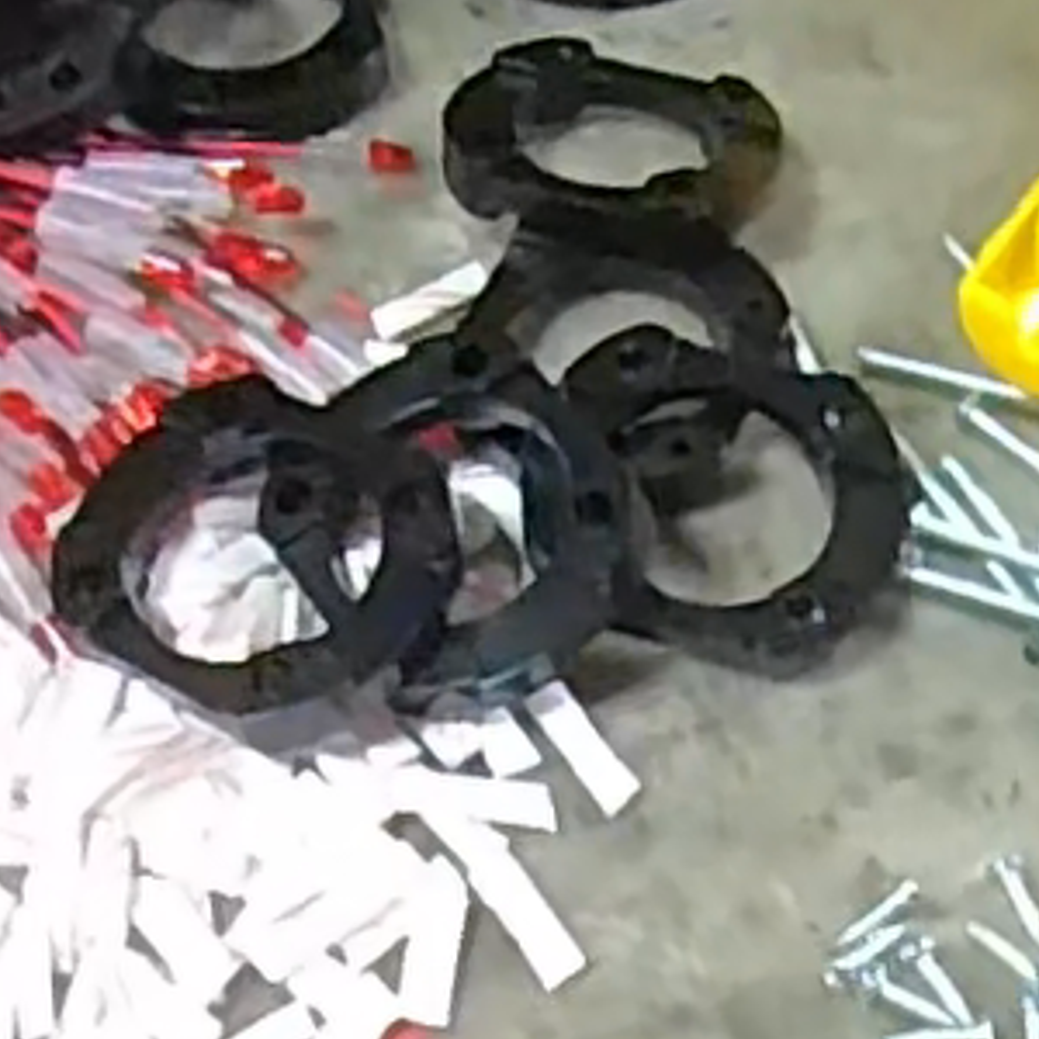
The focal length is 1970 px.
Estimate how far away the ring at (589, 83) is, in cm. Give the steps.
Endpoints: (441, 124), (784, 140)
Real size ~ 6.1 cm
Size in the image = sqrt((784 - 441)**2 + (140 - 124)**2) = 343 px
Distance = focal length * real size / size in the image = 1970 * 6.1 / 343 = 35.0 cm
